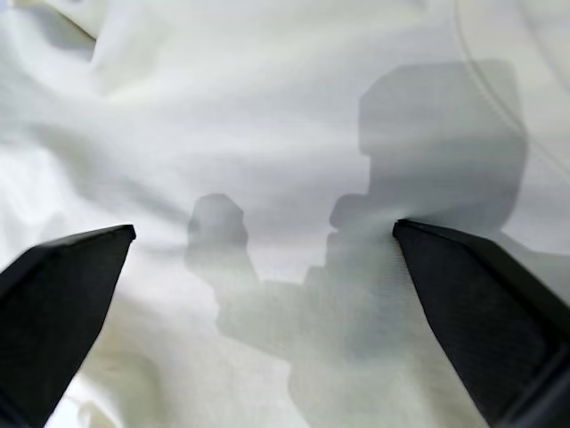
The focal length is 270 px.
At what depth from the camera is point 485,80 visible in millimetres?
80

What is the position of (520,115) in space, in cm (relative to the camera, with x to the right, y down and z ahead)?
(6.9, -3.2, 7.8)

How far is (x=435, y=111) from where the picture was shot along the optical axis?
0.085 metres

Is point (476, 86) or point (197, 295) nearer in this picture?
point (476, 86)

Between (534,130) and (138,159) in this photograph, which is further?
(138,159)

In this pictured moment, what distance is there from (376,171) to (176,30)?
0.107 m

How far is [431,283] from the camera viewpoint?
0.077 metres

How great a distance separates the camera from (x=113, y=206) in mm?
121

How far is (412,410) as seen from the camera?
9.7 centimetres

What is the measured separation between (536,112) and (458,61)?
27 mm

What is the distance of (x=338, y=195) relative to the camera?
0.329 ft

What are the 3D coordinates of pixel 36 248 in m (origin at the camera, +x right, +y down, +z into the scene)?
(-0.061, 0.005, 0.066)

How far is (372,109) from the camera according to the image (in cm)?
9.2

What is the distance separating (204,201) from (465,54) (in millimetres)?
104

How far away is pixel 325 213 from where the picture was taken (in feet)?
0.335

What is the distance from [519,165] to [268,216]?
8.4cm

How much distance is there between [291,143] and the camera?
0.103 metres

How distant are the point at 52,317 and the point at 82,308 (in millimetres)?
11

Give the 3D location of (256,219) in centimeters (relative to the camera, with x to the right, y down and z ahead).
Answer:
(-1.2, -0.3, 11.0)

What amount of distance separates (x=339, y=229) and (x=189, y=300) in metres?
0.081
